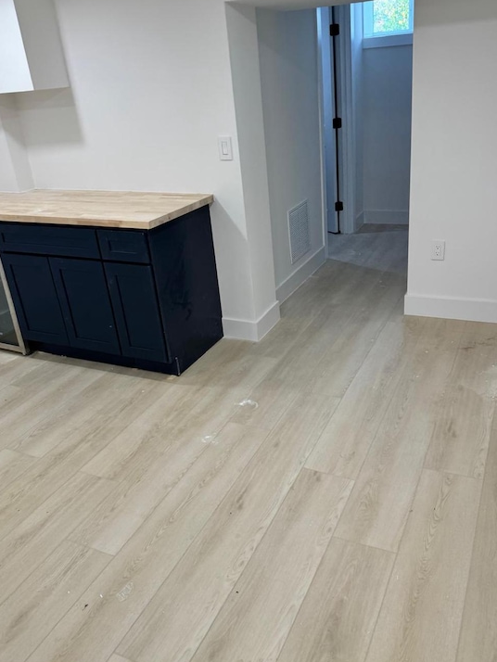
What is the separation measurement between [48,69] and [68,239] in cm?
100

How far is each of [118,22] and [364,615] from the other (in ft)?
9.65

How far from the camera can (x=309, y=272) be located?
167 inches

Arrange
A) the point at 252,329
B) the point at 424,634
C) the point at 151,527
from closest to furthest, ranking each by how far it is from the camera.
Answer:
the point at 424,634
the point at 151,527
the point at 252,329

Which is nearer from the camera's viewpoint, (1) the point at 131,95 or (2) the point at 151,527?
(2) the point at 151,527

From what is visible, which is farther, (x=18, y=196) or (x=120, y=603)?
(x=18, y=196)

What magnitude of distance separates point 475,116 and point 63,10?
2.29 metres

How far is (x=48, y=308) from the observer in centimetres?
318

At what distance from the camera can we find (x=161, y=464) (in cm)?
236

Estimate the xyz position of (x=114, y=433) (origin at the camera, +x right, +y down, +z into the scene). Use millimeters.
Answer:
(-615, 469, 2602)

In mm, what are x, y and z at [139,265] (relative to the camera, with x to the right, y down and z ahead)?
(-535, -323, 2756)

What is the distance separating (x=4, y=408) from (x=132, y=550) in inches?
51.1

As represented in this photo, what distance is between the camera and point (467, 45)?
110 inches

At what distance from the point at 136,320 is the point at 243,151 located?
1066 millimetres

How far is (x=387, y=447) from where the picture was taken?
2330 millimetres

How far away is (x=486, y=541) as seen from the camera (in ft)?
6.02

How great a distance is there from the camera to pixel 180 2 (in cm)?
274

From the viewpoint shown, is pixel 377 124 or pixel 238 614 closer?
pixel 238 614

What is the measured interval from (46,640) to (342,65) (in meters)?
4.57

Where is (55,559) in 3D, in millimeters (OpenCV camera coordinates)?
(-663, 783, 1961)

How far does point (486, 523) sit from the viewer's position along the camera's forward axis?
6.25 ft

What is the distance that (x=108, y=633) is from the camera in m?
1.68

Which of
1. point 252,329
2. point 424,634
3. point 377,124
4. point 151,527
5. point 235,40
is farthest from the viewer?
point 377,124
